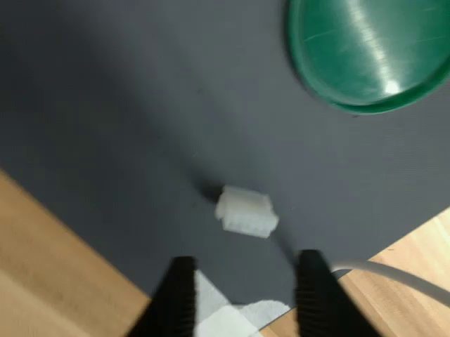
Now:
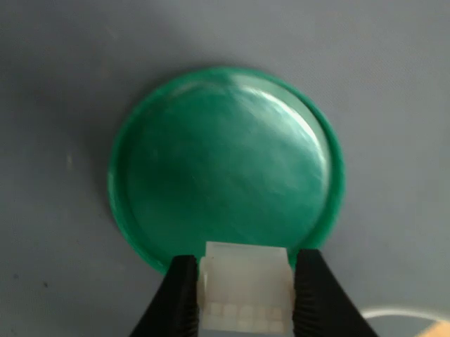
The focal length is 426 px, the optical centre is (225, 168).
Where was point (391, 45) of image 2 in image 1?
out of view
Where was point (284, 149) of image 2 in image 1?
out of view
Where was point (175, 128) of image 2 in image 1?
out of view
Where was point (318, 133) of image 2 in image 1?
out of view
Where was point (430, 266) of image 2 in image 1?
out of view
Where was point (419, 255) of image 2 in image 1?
out of view
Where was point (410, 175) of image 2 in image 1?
out of view
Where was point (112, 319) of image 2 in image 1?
[249, 138]
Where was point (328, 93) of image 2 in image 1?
out of view
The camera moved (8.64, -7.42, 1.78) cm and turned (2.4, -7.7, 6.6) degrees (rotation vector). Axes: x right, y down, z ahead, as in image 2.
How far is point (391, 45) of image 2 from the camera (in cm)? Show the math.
In image 1: out of view, so can't triangulate
Depth ≈ 14.9 cm
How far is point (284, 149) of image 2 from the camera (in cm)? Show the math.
In image 1: out of view, so can't triangulate
Depth ≈ 15.7 cm
